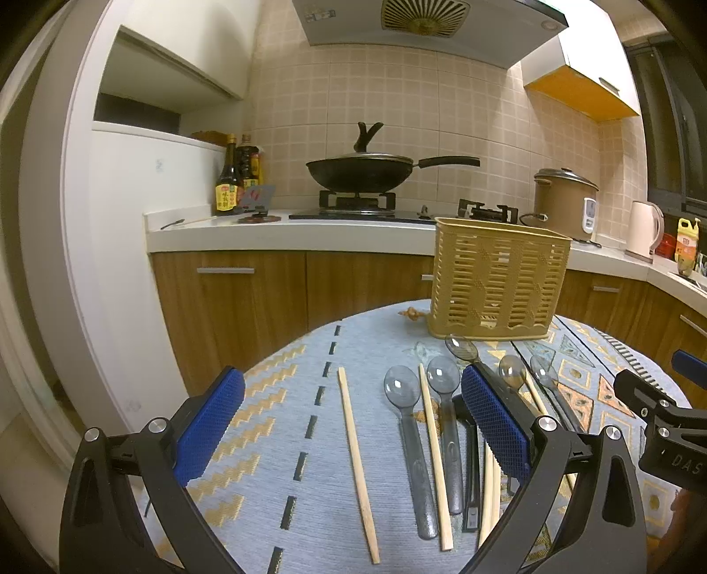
How far into the scene is the surface at column 432, row 81, counting from the camera? Round it. Answer: 0.84 metres
Which object, the surface at column 326, row 495 or the surface at column 251, row 202, has more distance to the camera? Answer: the surface at column 251, row 202
At what distance from the camera does the surface at column 299, row 281 appear? Round it. Answer: 0.54 metres
Determine whether the surface at column 530, row 137 or the surface at column 232, row 253 is closer to the camera. Answer: the surface at column 232, row 253
What's the camera depth reading for the surface at column 240, row 358? Round it. Answer: 0.61 metres
What distance separates the surface at column 326, row 495 from the surface at column 240, row 358? Round it. Answer: 0.53 metres
